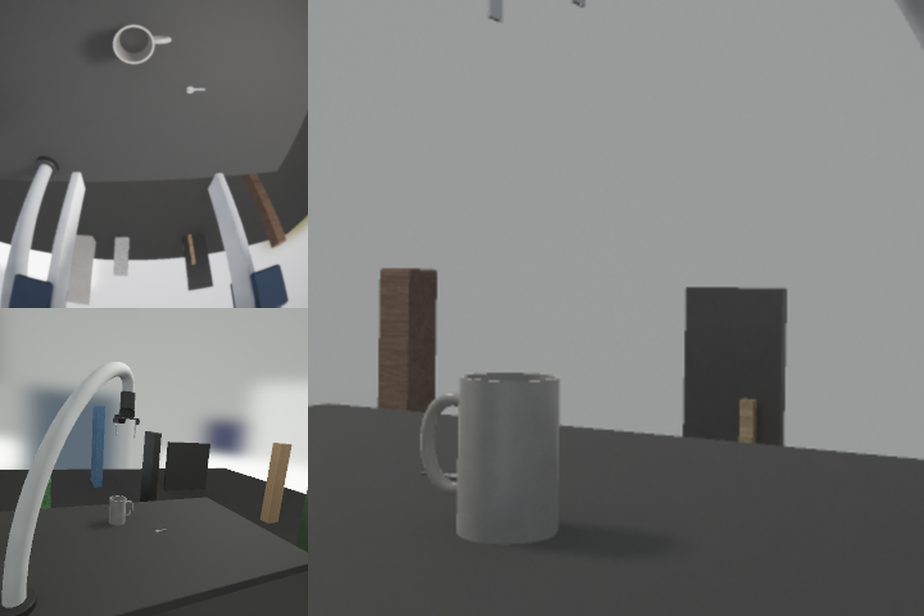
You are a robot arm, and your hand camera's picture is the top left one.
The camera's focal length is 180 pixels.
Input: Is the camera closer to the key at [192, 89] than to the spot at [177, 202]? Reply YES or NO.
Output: YES
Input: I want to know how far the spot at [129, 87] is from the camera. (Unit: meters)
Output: Roughly 0.417 m.
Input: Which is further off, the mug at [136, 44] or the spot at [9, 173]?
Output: the spot at [9, 173]
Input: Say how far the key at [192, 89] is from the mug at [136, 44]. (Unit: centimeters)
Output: Best guess: 17.7 cm.
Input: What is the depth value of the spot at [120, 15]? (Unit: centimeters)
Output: 30.0 cm, roughly.
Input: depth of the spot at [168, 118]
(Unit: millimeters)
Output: Somewhere near 487 mm.
